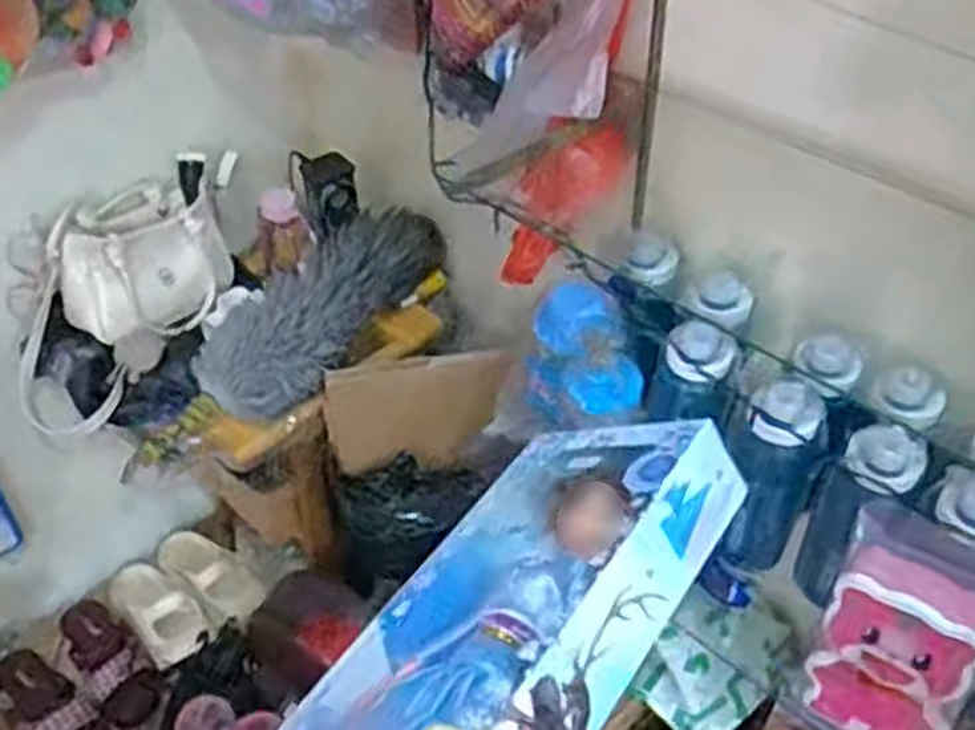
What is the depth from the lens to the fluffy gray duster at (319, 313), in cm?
128.6
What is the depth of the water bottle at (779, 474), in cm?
90.7
